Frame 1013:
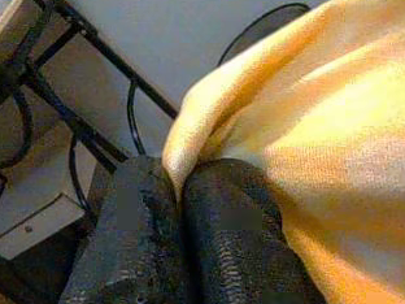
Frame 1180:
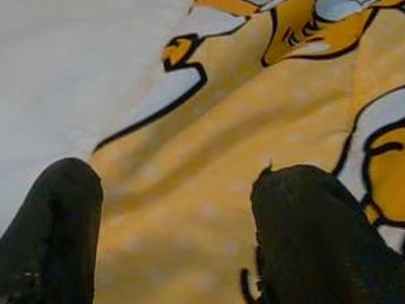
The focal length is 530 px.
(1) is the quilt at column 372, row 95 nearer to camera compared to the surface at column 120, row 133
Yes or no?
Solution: no
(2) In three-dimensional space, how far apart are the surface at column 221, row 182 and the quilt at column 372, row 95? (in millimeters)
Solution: ~146 millimeters
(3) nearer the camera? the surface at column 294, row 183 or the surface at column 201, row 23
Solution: the surface at column 294, row 183
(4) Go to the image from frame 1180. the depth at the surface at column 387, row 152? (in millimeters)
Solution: ~368 millimeters
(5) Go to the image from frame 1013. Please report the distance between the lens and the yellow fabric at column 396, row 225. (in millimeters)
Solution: ~84 millimeters
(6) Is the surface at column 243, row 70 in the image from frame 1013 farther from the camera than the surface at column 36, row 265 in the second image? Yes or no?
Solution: yes
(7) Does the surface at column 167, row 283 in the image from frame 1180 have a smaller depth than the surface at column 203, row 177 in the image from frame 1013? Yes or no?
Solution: no
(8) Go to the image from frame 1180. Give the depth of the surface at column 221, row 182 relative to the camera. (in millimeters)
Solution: ~349 millimeters
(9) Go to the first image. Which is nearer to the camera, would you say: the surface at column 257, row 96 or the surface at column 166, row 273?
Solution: the surface at column 166, row 273
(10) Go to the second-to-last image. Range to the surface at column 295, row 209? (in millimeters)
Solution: ~87 millimeters
